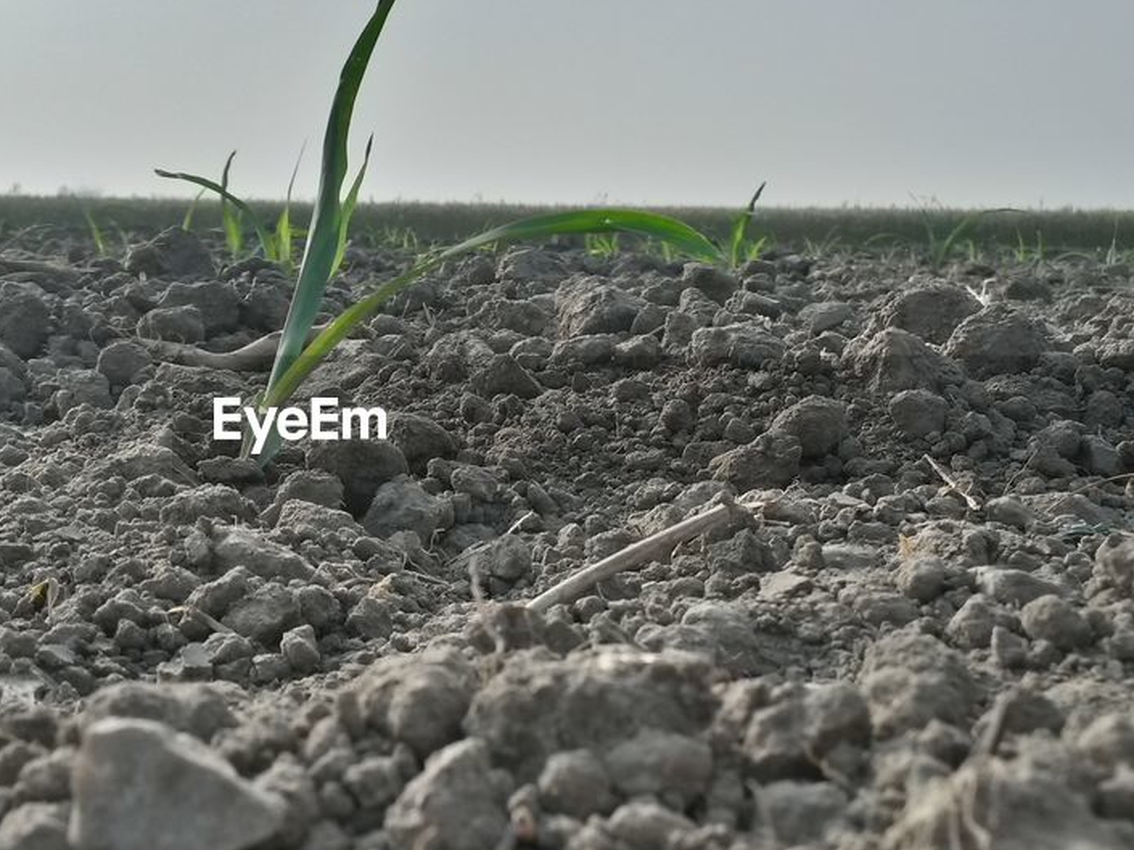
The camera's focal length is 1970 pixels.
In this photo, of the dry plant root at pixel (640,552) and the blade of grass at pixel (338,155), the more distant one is the blade of grass.
